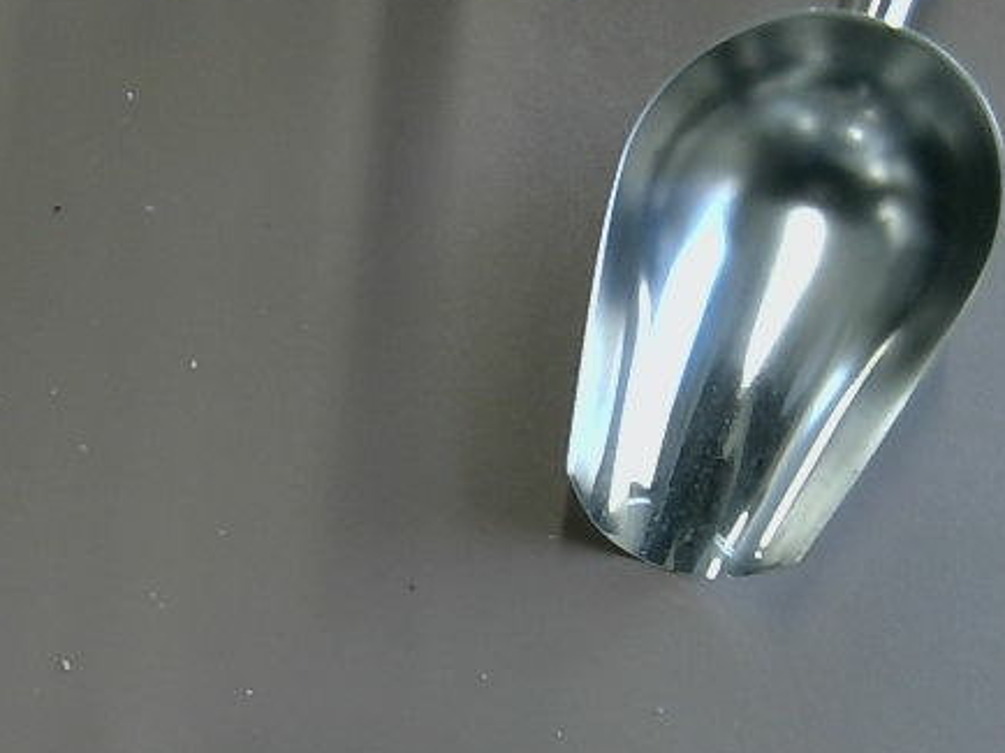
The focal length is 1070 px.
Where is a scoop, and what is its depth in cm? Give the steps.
Location: (804, 205)
Edges: (616, 181), (929, 358)
Apparent size = sqrt((929 - 616)^2 + (358 - 181)^2) = 360 px
Physical size: about 9.3 cm
Depth = focal length * physical size / apparent size = 1070 * 9.3 / 360 = 27.6 cm
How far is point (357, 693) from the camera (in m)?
0.310
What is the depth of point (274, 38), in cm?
33.7
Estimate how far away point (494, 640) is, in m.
0.307
